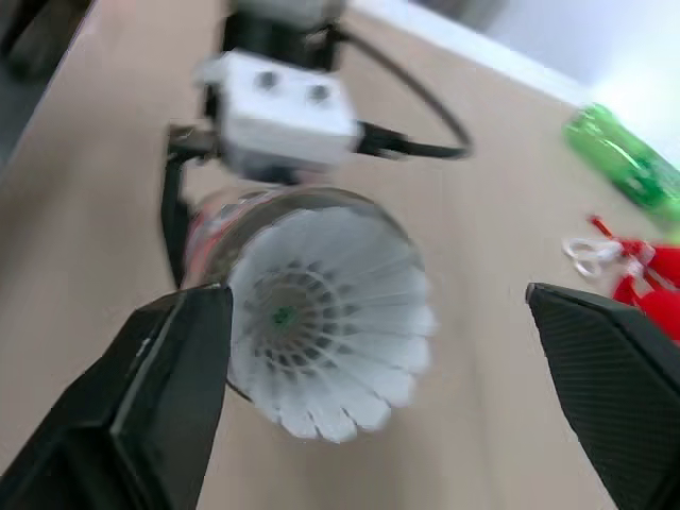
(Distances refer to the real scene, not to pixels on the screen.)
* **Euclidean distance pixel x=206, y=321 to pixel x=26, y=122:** 282 mm
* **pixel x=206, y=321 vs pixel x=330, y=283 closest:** Pixel x=206, y=321
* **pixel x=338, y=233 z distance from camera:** 143 mm
